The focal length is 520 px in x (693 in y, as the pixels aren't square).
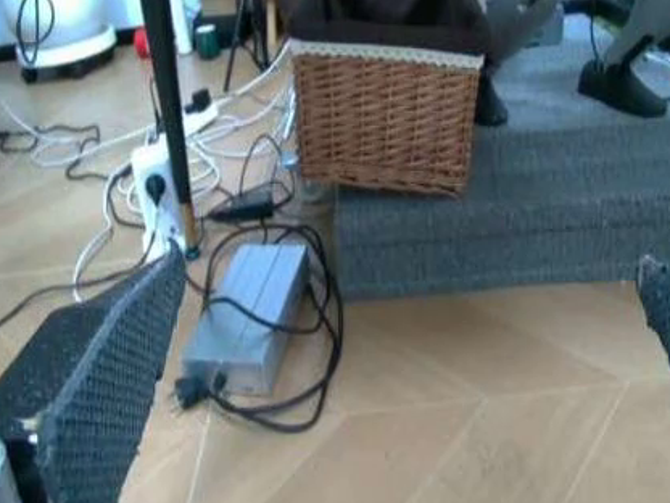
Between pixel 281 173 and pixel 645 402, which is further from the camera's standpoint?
pixel 281 173

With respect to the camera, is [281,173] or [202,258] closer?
[202,258]

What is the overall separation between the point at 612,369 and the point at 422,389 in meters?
0.277

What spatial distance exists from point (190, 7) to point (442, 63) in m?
1.956

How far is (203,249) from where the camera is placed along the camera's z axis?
1092 mm

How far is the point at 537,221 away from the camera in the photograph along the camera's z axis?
849mm

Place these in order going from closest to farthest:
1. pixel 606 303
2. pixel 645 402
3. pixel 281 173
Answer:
1. pixel 645 402
2. pixel 606 303
3. pixel 281 173

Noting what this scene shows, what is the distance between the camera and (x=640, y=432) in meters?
0.656

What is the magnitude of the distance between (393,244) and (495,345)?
0.677 ft

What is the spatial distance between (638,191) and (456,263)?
12.40 inches

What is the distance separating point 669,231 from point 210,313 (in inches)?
30.24

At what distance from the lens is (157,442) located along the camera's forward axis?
0.740 m

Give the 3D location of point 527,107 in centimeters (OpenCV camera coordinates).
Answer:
(43.2, -24.3, 114.6)

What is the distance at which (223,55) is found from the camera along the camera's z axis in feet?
7.359

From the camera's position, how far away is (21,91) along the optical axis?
86.21 inches

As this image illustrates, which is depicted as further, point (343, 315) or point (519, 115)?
point (519, 115)

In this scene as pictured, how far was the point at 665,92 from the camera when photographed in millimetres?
1123

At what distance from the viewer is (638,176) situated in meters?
0.880

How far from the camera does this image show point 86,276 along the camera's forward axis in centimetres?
108.1

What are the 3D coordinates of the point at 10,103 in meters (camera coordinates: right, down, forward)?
(-1.252, -0.427, 2.048)

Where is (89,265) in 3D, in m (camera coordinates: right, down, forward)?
(-0.514, 0.021, 1.109)

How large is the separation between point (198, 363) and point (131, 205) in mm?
610

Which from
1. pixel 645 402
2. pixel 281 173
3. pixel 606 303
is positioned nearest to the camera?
pixel 645 402
